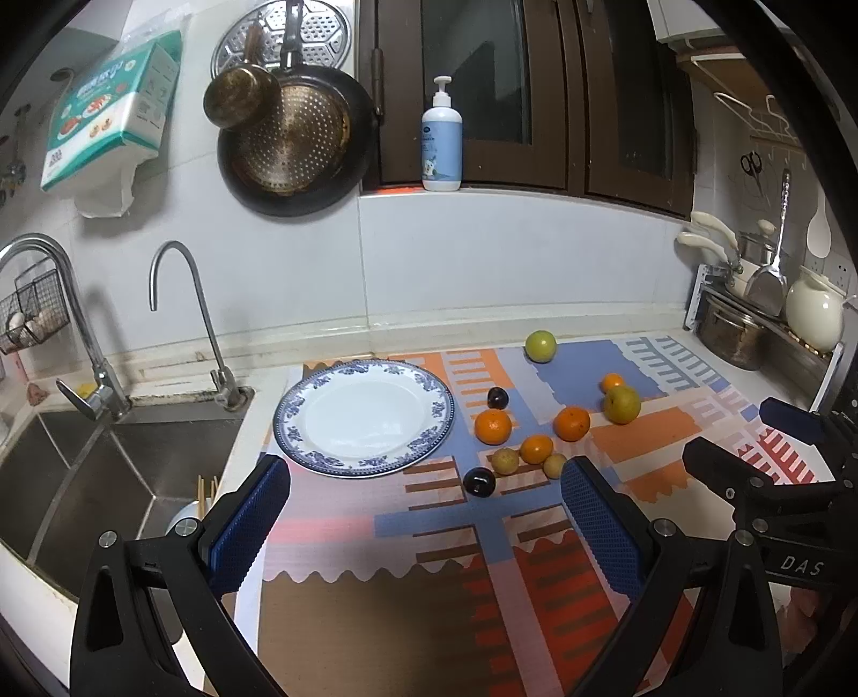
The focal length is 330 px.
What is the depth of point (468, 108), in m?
0.427
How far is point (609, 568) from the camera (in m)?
0.067
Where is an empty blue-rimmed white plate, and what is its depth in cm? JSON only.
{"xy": [290, 429], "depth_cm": 35.7}
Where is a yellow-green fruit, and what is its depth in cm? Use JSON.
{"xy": [622, 403], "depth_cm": 34.2}
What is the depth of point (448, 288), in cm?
50.8
